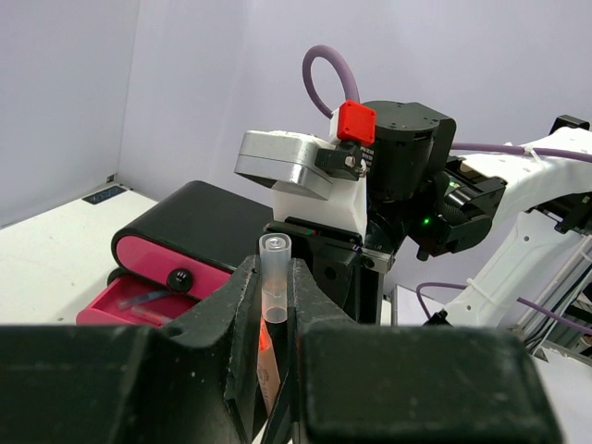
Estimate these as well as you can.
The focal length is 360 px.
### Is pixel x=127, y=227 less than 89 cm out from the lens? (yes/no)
Yes

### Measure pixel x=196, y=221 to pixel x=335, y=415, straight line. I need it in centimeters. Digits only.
46.2

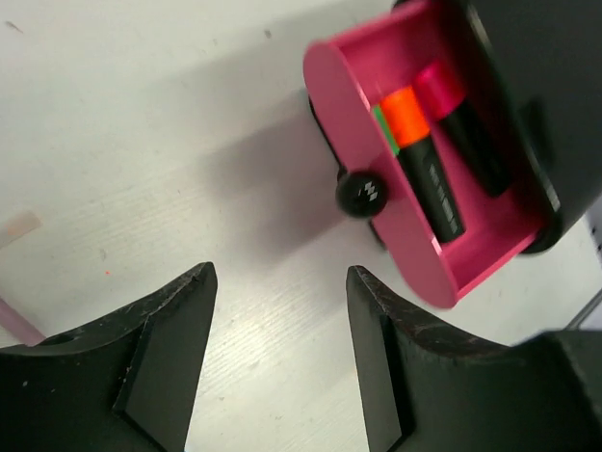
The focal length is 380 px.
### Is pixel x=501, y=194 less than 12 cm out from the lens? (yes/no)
No

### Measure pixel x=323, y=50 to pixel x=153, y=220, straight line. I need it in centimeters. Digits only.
18.5

